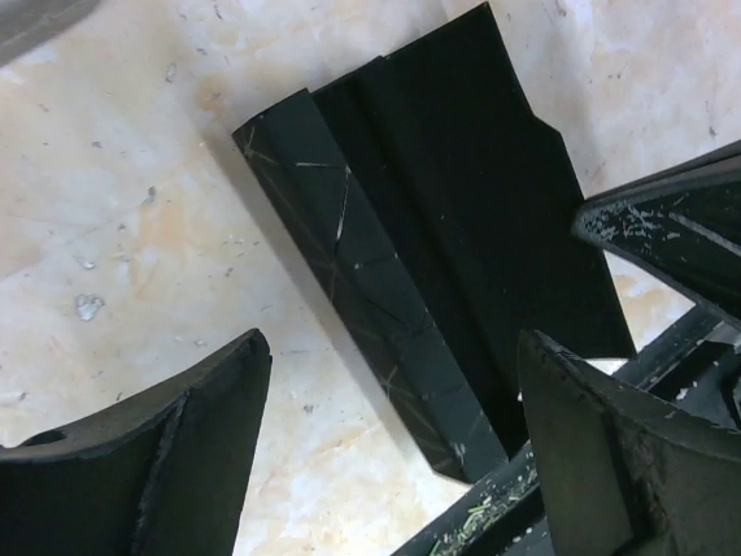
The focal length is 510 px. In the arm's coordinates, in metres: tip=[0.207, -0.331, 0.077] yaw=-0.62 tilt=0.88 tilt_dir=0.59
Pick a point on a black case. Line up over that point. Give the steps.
Black case: pixel (423, 226)
Where the gripper would land: (357, 326)
Gap right in the picture ≈ 0.034 m
Gap up in the picture ≈ 0.037 m
Picture right, in the arm's axes = (cos(yaw), sin(yaw)) = (cos(-0.62), sin(-0.62)) = (0.814, -0.581)
Picture up, in the arm's axes = (-sin(yaw), cos(yaw)) = (0.581, 0.814)
Move = gap right · picture right + gap up · picture up = 0.034 · (0.814, -0.581) + 0.037 · (0.581, 0.814) = (0.049, 0.010) m
New position = tip + move = (0.207, -0.331) + (0.049, 0.010) = (0.256, -0.321) m
Distance to move = √(0.049² + 0.010²) = 0.050 m
Lined up to begin with (within 0.02 m)? 0.050 ≥ 0.02, so no
